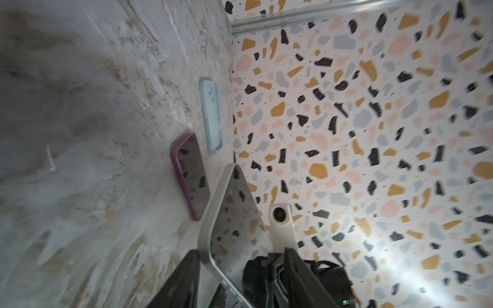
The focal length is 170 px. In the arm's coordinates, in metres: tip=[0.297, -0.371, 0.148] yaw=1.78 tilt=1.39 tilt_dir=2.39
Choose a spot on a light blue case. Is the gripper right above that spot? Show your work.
Light blue case: at (209, 97)
Going straight down, the gripper lands at: (211, 259)
Gap right in the image ≈ 0.229 m
Gap up in the image ≈ 0.212 m
Image right, in the arm's axes = (cos(yaw), sin(yaw)) = (cos(1.78), sin(1.78)) = (-0.208, 0.978)
Image up, in the arm's axes = (-sin(yaw), cos(yaw)) = (-0.978, -0.208)
Move = gap right × image right + gap up × image up = 0.229 × (-0.208, 0.978) + 0.212 × (-0.978, -0.208) = (-0.255, 0.180) m
Goal = tip + move = (0.297, -0.371) + (-0.255, 0.180) = (0.042, -0.191) m
Distance to move = √((-0.255)² + 0.180²) = 0.312 m
Lined up (within 0.02 m)? 0.312 ≥ 0.02, so no
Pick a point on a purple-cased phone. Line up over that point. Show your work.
Purple-cased phone: at (185, 153)
Going straight down, the gripper lands at: (211, 259)
Gap right in the image ≈ 0.148 m (measured parallel to the ground, though from here the point appears left of the landing spot)
Gap up in the image ≈ 0.087 m
Image right, in the arm's axes = (cos(yaw), sin(yaw)) = (cos(1.78), sin(1.78)) = (-0.208, 0.978)
Image up, in the arm's axes = (-sin(yaw), cos(yaw)) = (-0.978, -0.208)
Move = gap right × image right + gap up × image up = 0.148 × (-0.208, 0.978) + 0.087 × (-0.978, -0.208) = (-0.116, 0.127) m
Goal = tip + move = (0.297, -0.371) + (-0.116, 0.127) = (0.181, -0.244) m
Distance to move = √((-0.116)² + 0.127²) = 0.172 m
Already lined up (within 0.02 m)? 0.172 ≥ 0.02, so no
